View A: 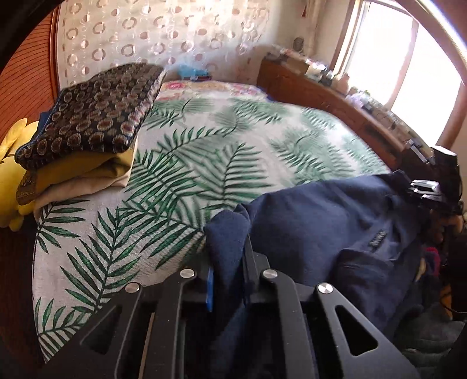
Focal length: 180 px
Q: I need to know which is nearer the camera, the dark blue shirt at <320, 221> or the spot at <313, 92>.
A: the dark blue shirt at <320, 221>
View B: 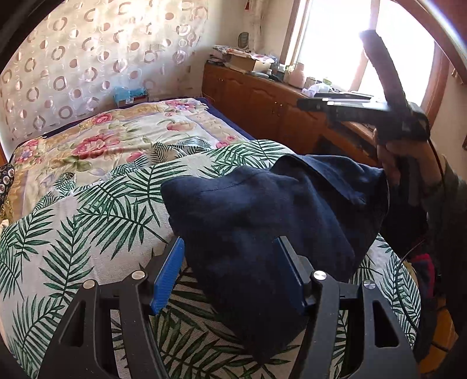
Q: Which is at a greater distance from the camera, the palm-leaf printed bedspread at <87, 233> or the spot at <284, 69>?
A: the spot at <284, 69>
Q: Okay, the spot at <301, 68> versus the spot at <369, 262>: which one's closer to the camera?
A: the spot at <369, 262>
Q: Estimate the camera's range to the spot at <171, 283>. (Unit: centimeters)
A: 8.1 centimeters
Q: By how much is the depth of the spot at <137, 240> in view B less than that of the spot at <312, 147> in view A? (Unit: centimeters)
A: 12.9 centimeters
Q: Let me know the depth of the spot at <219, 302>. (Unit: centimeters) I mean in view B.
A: 12.2 centimeters
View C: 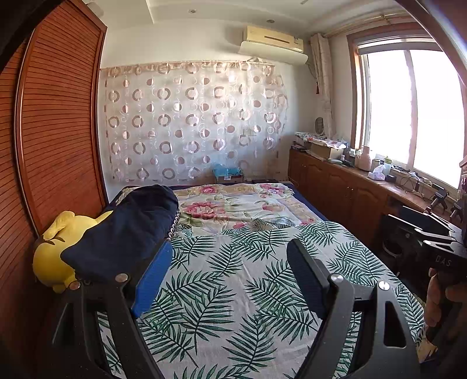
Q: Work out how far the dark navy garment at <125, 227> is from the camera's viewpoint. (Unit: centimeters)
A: 28.8 centimeters
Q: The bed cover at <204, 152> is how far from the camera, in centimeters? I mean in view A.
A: 21.4 centimeters
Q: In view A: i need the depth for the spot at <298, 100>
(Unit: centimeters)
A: 151.5 centimeters
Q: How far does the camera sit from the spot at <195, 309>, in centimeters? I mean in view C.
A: 26.0 centimeters
